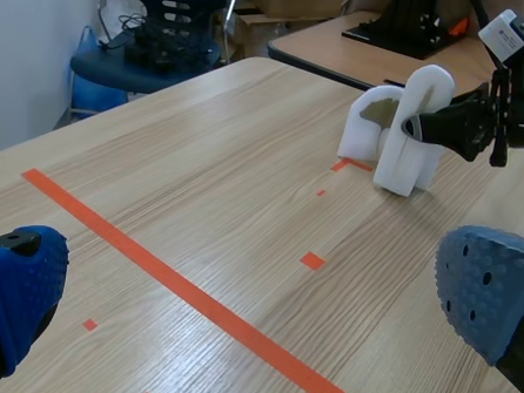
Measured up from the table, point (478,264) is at 24.9cm.
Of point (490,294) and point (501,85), point (490,294) is higher.
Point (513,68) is 17.4cm above the table.
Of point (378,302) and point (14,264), point (378,302) is lower.
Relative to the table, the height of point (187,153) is 0.0cm.
